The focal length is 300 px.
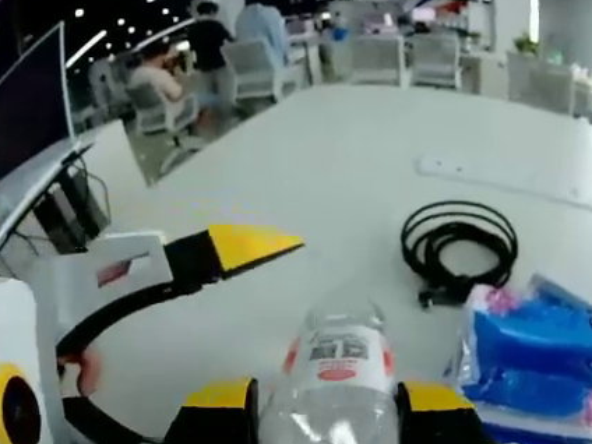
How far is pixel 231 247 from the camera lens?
4.90 inches

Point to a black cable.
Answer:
[460, 239]

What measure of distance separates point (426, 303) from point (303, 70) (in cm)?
284.4

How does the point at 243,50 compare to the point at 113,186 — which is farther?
the point at 243,50

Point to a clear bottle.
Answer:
(328, 412)

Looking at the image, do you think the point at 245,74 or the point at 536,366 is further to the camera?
the point at 245,74

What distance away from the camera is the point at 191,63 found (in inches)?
115.91

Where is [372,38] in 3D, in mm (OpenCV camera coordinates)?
(530, -1418, 1897)

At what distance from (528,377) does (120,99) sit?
520.4cm

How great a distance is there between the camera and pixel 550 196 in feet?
0.990

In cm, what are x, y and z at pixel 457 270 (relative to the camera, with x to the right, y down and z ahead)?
(14.6, 4.2, 23.9)

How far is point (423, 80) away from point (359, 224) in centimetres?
274.6

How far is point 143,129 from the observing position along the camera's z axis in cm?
237.9

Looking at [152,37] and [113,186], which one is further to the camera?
[152,37]

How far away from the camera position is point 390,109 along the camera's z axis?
2.138 ft

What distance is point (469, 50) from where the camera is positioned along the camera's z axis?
6.941 ft

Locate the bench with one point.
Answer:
(293,189)

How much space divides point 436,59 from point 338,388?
9.798ft

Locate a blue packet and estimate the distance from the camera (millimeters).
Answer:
(545, 356), 116 millimeters

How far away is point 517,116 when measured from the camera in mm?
579

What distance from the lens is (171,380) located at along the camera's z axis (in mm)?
202
